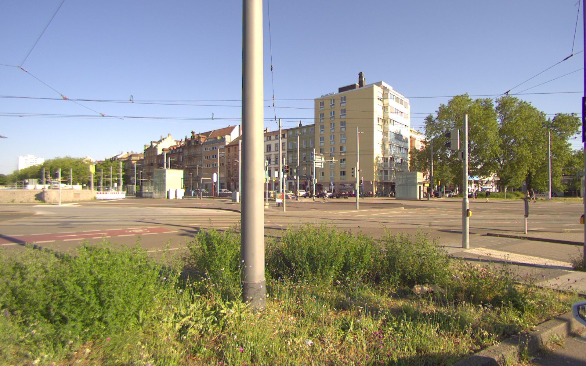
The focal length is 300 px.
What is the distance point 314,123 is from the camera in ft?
239

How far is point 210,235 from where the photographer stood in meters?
9.50

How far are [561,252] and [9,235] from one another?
50.2 ft

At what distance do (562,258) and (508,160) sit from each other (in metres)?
62.8

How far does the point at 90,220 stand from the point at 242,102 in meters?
13.5

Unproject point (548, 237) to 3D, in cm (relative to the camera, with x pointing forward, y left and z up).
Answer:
(909, -767, -151)

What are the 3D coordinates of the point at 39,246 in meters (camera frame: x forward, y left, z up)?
(7.58, 6.46, -1.49)

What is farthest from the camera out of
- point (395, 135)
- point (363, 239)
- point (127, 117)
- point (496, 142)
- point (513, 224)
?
point (395, 135)

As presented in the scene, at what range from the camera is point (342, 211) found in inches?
748

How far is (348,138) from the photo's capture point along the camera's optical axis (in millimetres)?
66722

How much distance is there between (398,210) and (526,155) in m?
48.1

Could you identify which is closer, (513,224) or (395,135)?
(513,224)

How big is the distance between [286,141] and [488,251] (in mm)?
73303

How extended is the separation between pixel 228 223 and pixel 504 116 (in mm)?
72791

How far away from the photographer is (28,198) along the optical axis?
31.8 m

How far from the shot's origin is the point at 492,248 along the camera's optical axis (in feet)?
25.3

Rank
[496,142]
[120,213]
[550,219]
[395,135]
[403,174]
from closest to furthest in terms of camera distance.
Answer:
[550,219] < [120,213] < [403,174] < [496,142] < [395,135]

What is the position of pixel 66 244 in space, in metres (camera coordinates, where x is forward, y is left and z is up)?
(8.03, 6.10, -1.52)

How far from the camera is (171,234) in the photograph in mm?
9762

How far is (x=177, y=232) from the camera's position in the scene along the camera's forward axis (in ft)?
33.4

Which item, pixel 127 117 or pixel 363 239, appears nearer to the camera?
pixel 363 239

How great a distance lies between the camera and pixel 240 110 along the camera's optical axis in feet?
11.4

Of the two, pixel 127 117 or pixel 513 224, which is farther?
pixel 127 117
